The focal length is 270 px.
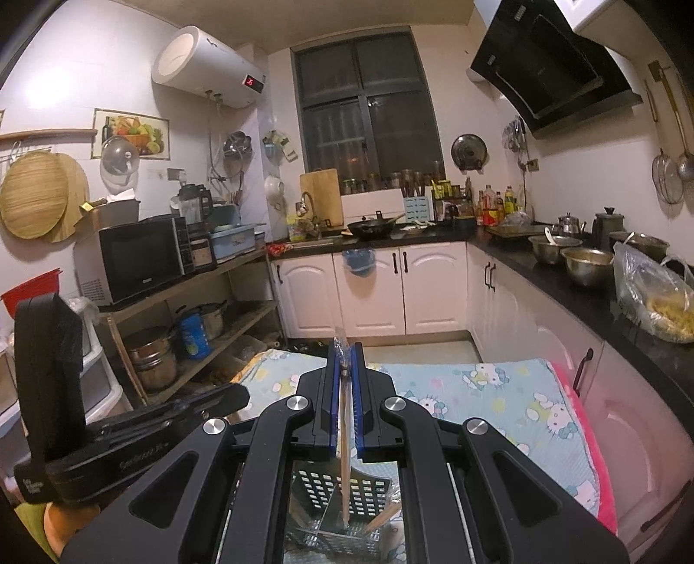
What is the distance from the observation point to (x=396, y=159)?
6.448 feet

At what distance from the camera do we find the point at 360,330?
1.763 metres

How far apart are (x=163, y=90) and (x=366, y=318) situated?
205.1 cm

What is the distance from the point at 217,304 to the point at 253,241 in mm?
517

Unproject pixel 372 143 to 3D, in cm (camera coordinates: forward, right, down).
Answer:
(198.7, 22.7, -117.7)

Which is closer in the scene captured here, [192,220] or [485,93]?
[192,220]

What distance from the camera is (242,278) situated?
1.791 metres

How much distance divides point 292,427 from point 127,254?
1.013 meters

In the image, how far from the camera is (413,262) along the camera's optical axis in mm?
1546

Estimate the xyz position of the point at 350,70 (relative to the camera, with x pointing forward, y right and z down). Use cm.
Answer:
(183.5, 5.1, -195.6)

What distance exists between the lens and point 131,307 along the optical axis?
2.303 feet

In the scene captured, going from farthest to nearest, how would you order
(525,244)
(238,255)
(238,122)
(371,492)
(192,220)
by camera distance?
1. (238,122)
2. (238,255)
3. (192,220)
4. (525,244)
5. (371,492)

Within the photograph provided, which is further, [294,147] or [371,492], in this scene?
[294,147]

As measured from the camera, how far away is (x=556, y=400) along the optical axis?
36.6cm

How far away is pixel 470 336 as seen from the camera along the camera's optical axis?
1609mm

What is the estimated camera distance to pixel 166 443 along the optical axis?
80mm

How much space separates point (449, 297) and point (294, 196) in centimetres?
145.8
